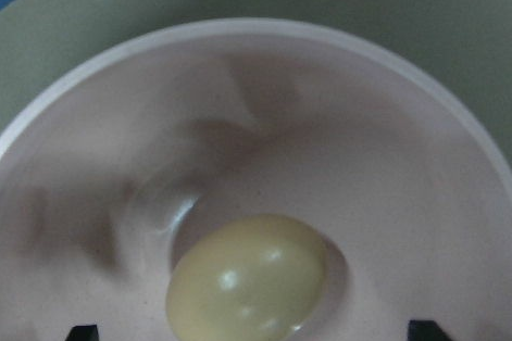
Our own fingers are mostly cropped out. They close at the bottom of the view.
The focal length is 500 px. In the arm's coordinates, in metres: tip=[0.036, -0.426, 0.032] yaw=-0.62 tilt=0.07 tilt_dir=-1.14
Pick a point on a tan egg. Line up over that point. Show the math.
Tan egg: pixel (248, 283)
Going straight down, the gripper lands at: (248, 333)
Error right in the image ~ 0.000 m
Error up in the image ~ 0.017 m
Image right, in the arm's axes = (cos(yaw), sin(yaw)) = (cos(-0.62), sin(-0.62)) = (0.814, -0.581)
Image up, in the arm's axes = (-sin(yaw), cos(yaw)) = (0.581, 0.814)
Move = error right * image right + error up * image up = 0.000 * (0.814, -0.581) + 0.017 * (0.581, 0.814) = (0.010, 0.014) m
New position = tip + move = (0.036, -0.426) + (0.010, 0.014) = (0.046, -0.412) m
Length of the move = sqrt(0.010**2 + 0.014**2) = 0.017 m
Lined up to begin with (within 0.02 m)? 0.017 < 0.02, so yes
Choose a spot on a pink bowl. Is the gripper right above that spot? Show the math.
Pink bowl: pixel (76, 165)
Going straight down, the gripper lands at: (248, 333)
Error right in the image ~ -0.051 m
Error up in the image ~ 0.057 m
Image right, in the arm's axes = (cos(yaw), sin(yaw)) = (cos(-0.62), sin(-0.62)) = (0.814, -0.581)
Image up, in the arm's axes = (-sin(yaw), cos(yaw)) = (0.581, 0.814)
Move = error right * image right + error up * image up = -0.051 * (0.814, -0.581) + 0.057 * (0.581, 0.814) = (-0.008, 0.076) m
New position = tip + move = (0.036, -0.426) + (-0.008, 0.076) = (0.028, -0.350) m
Length of the move = sqrt((-0.008)**2 + 0.076**2) = 0.076 m
Lined up (within 0.02 m)? 0.076 >= 0.02, so no
